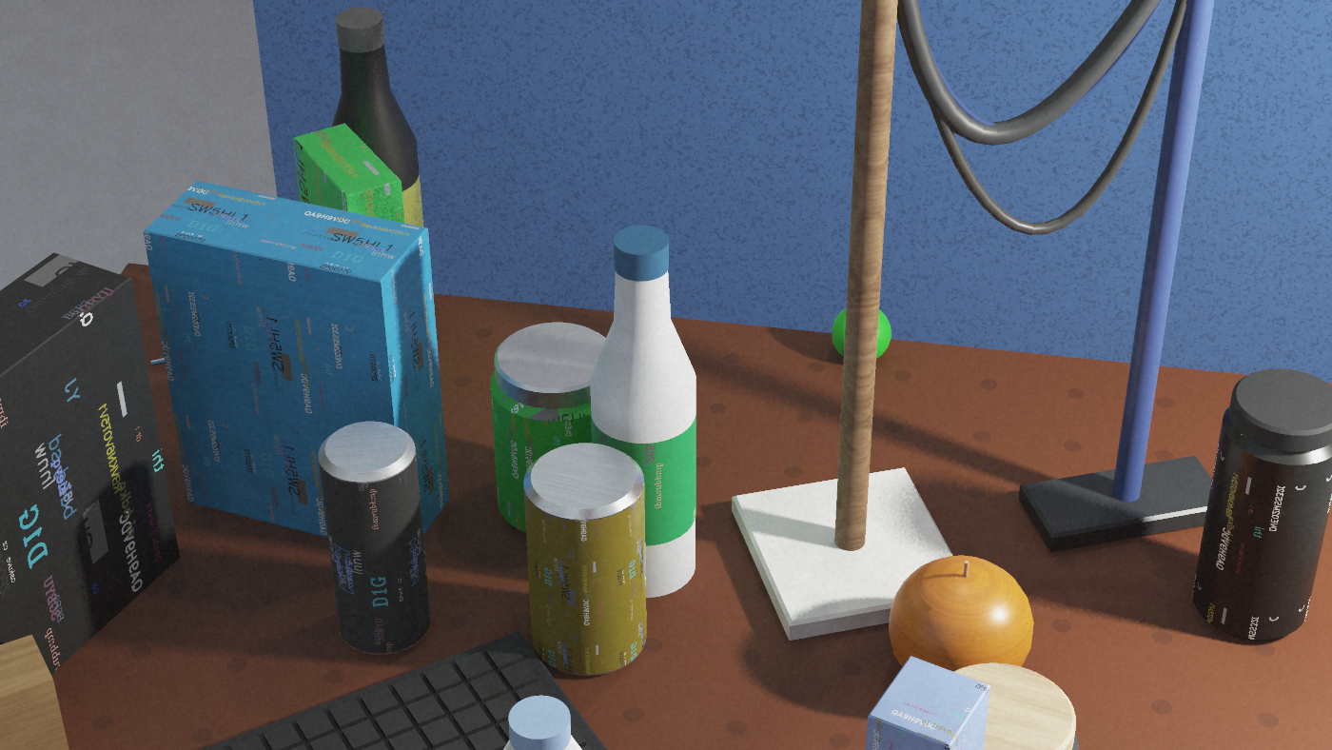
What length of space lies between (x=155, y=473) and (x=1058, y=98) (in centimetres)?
55.9

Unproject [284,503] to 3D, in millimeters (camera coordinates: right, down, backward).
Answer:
(-232, 78, -1377)

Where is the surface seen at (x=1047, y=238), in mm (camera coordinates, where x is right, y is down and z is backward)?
(313, -112, -1860)

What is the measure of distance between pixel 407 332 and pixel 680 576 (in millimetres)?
216

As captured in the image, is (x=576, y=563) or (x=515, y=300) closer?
(x=576, y=563)

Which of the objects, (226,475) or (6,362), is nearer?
(6,362)

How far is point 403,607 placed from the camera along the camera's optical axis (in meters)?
1.277

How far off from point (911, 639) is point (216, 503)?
44.9 cm

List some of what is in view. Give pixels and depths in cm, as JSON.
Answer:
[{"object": "box", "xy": [291, 345], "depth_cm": 130.1}]

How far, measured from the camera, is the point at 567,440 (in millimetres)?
1328

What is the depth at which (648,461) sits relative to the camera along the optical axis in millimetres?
1276

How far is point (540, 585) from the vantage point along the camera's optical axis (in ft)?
4.107

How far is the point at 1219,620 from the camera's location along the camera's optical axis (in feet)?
4.262

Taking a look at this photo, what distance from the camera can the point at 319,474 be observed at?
135.2cm

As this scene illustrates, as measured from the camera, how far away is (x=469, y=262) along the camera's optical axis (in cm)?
198.0

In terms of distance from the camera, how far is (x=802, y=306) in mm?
1943

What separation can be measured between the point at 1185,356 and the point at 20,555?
1.042 m

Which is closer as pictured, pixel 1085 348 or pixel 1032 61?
pixel 1032 61
